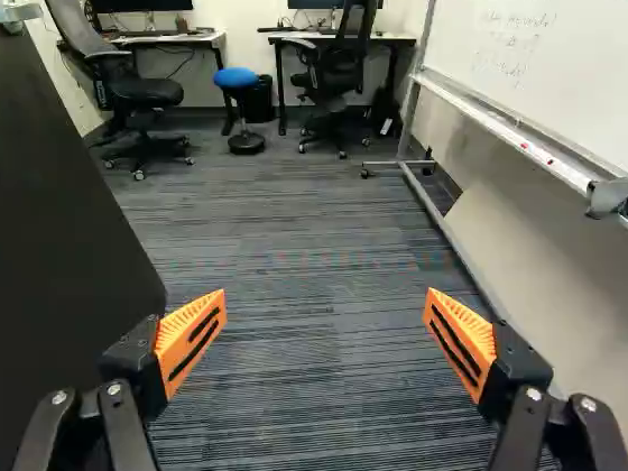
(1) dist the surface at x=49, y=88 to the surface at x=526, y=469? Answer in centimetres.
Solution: Looks like 100.5 centimetres.
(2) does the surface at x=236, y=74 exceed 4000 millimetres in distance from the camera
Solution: no
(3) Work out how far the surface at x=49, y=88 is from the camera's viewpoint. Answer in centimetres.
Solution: Maybe 64.6 centimetres.
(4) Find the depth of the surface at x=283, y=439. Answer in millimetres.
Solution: That's 809 millimetres.
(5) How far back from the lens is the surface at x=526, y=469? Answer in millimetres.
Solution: Depth: 76 millimetres.
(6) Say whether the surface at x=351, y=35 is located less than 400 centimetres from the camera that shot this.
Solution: yes
